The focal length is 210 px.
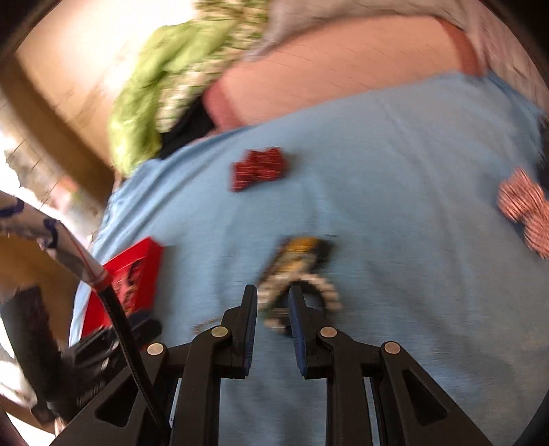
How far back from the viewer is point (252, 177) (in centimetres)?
29.4

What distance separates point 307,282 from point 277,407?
114 mm

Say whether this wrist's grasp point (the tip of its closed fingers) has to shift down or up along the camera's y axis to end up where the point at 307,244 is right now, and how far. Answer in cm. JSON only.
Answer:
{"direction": "up", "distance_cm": 2.8}

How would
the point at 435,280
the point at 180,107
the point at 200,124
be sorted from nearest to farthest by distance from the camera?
the point at 435,280, the point at 180,107, the point at 200,124

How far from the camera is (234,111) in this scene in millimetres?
485

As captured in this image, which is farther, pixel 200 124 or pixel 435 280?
pixel 200 124

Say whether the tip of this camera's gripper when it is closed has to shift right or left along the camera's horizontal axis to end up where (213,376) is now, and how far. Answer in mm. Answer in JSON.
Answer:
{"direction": "left", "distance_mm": 20}

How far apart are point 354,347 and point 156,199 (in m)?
0.545

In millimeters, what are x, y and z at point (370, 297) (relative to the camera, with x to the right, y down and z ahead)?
(81, 50, 153)

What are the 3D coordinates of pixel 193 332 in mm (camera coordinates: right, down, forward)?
(-89, 110, 211)

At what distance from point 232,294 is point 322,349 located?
0.529 feet

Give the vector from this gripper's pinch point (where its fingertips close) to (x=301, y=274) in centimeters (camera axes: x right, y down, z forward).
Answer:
(2.7, -0.2, 6.0)

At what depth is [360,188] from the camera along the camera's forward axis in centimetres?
21.9

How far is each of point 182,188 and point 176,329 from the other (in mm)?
321

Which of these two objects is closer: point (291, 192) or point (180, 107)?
point (291, 192)

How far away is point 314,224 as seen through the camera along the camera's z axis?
0.734 ft

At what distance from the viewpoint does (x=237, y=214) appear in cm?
29.3

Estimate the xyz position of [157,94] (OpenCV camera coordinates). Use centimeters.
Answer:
(-38.1, -47.5, 50.8)

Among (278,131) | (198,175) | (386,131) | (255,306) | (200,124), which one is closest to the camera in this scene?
(255,306)

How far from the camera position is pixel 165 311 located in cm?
25.2

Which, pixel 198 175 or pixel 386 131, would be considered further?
pixel 198 175

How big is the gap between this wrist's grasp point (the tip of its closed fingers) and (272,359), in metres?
0.075

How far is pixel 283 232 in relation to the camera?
0.237 m

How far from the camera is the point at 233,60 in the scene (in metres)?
0.399

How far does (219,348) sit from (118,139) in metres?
0.856

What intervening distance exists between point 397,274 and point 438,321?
0.056m

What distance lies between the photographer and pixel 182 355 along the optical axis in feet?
0.219
